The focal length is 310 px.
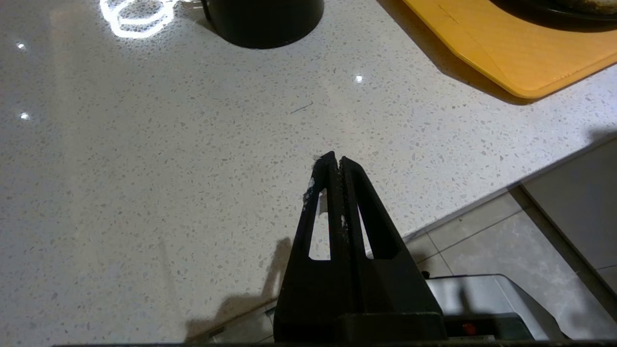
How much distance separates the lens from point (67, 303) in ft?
0.773

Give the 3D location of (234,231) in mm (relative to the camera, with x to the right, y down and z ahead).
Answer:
(-60, 44, 257)

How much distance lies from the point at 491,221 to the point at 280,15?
1.077m

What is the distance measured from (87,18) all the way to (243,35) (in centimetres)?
21.0

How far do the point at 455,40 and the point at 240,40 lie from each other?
22.7 centimetres

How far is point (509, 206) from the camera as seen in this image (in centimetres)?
111.2

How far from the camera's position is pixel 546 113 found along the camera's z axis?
11.62 inches

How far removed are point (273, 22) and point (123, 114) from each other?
0.596 ft

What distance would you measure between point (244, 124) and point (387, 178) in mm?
146

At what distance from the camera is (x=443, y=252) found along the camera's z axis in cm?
103.6

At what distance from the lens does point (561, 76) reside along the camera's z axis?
31.3 centimetres

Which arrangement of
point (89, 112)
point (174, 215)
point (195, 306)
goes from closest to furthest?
point (195, 306), point (174, 215), point (89, 112)

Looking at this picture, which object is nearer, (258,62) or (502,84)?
(502,84)

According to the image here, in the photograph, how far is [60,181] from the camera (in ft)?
0.926

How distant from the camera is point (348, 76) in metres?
0.326

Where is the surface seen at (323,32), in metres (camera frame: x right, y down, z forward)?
(0.018, -0.167, 0.357)

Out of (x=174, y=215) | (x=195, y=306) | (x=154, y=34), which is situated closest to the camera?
(x=195, y=306)

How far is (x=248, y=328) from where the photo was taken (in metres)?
0.235

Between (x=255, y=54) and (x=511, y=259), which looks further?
(x=511, y=259)

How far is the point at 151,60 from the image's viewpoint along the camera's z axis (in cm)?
34.8

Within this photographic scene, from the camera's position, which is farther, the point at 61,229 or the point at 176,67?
the point at 176,67

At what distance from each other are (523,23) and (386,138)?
22.5cm

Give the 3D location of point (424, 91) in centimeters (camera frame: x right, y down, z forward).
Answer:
(11.8, -8.7, 31.3)
